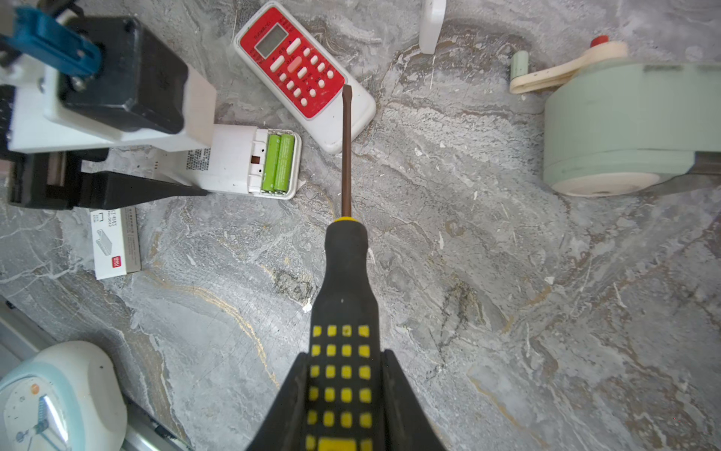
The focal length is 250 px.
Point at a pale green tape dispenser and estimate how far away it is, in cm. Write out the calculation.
Location: (624, 129)
Edge pixels: (608, 41), (639, 190)
Apparent size = √((639 - 608)² + (190 - 41)²) = 152 px
True size ≈ 8.7 cm
Distance from the camera = focal length × true size / apparent size = 250 × 8.7 / 152 = 14.3 cm
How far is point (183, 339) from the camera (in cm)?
21.8
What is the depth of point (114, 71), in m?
0.091
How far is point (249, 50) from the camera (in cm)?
21.4
